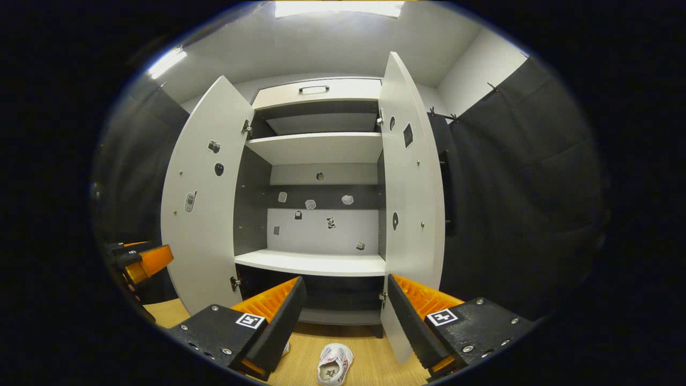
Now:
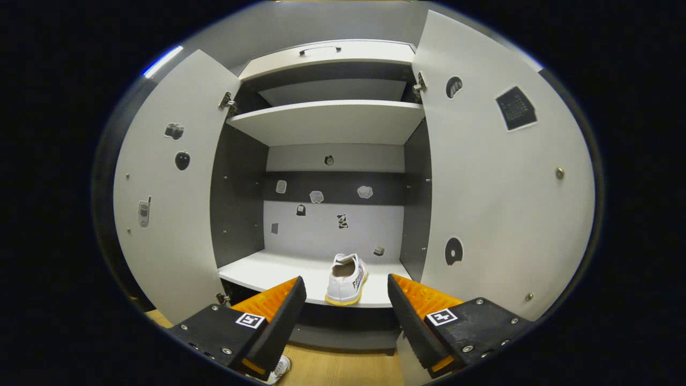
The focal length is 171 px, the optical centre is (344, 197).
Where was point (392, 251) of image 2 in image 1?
[371, 246]
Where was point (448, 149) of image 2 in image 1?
[391, 163]
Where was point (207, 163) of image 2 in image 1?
[234, 173]
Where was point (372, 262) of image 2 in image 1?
[355, 255]
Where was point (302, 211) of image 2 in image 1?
[299, 216]
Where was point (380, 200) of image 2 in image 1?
[360, 206]
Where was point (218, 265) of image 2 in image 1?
[235, 253]
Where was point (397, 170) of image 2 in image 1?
[372, 182]
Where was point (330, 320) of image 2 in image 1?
[324, 302]
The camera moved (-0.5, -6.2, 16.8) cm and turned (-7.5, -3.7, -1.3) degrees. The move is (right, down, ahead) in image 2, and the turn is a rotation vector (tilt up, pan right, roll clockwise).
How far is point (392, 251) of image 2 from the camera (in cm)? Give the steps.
In image 1: (371, 246)
Lens distortion: too large to triangulate
Estimated depth ≈ 53.5 cm
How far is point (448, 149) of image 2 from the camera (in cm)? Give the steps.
In image 1: (391, 163)
Lens distortion: too large to triangulate
Estimated depth ≈ 20.1 cm
